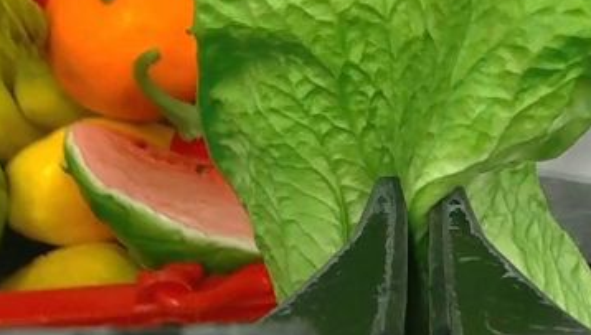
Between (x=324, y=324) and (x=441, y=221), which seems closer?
(x=324, y=324)

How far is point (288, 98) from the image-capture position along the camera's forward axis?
0.148 meters

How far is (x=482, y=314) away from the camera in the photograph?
0.080 metres

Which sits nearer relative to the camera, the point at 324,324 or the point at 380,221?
the point at 324,324

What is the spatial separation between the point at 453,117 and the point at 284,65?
37 mm

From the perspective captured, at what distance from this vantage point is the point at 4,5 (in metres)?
0.301

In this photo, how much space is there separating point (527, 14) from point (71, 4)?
0.783ft

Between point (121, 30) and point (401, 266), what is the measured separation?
235 mm

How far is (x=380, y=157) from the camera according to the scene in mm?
137

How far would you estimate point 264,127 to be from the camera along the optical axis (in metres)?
0.152

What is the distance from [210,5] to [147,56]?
0.157 metres

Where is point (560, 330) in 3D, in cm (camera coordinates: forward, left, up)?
(7.2, -2.8, -1.7)

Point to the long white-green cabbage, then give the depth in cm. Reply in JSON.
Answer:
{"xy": [415, 25], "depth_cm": 12.8}

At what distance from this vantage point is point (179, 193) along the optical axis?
0.298 meters

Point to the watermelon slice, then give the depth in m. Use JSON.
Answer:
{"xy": [159, 195], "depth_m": 0.294}

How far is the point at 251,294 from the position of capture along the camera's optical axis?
0.285 meters

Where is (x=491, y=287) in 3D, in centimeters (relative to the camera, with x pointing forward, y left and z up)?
(8.8, -2.4, -1.5)

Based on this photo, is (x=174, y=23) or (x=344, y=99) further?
(x=174, y=23)

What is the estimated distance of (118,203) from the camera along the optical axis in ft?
0.953
